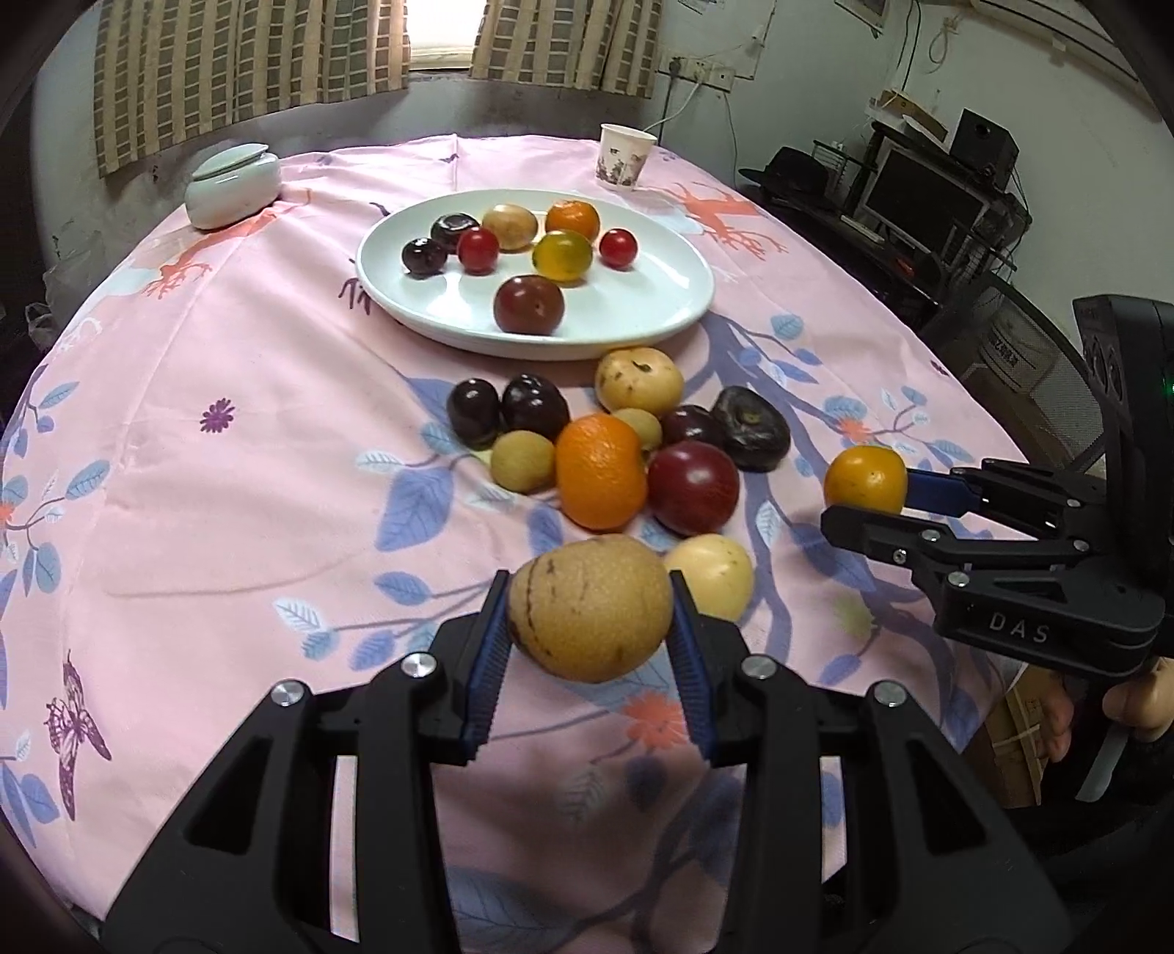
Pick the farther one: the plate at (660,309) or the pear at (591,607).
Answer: the plate
